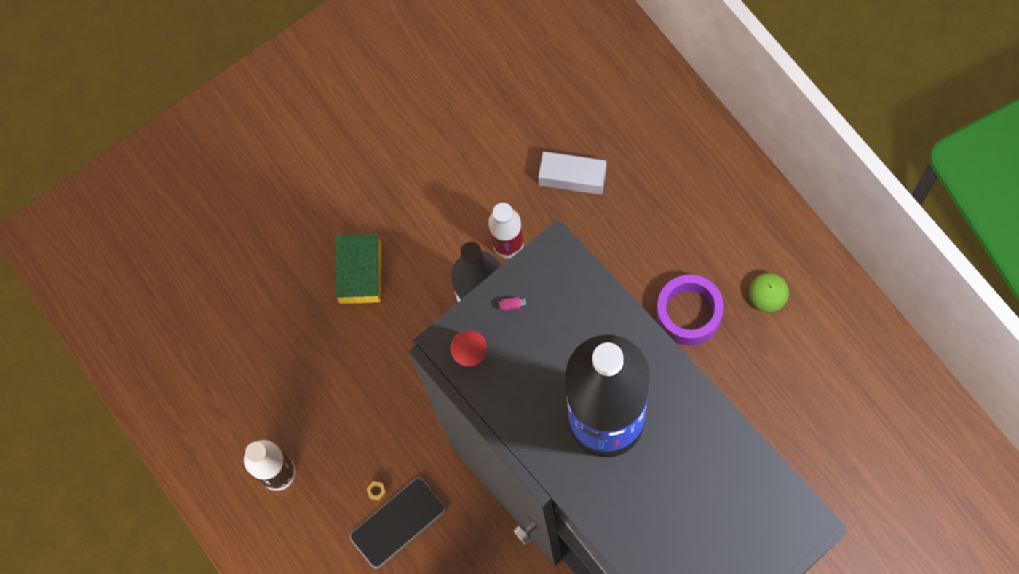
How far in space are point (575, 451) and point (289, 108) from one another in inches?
40.68

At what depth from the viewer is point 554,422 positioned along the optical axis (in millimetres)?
1940

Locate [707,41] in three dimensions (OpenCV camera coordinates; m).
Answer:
(0.309, -0.382, 2.563)

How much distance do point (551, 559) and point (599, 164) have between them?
0.634 meters

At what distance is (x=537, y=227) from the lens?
104.09 inches

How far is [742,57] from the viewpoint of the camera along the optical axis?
8.111 ft

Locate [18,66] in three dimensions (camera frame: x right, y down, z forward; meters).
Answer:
(-1.110, -0.498, 3.715)

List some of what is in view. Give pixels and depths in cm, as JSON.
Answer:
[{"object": "phone", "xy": [397, 522], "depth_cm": 251.3}, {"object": "bottle", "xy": [506, 231], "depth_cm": 251.6}]

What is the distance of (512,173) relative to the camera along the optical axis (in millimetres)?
2672

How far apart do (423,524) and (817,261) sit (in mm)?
744

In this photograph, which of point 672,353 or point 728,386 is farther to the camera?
point 728,386

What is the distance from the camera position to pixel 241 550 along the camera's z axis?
8.274 ft

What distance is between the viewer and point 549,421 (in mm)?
1940

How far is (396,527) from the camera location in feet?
8.240

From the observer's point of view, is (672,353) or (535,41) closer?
(672,353)

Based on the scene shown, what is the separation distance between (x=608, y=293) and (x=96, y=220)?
42.11 inches

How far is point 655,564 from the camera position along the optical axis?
1.887 m

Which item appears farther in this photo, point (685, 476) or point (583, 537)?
point (583, 537)
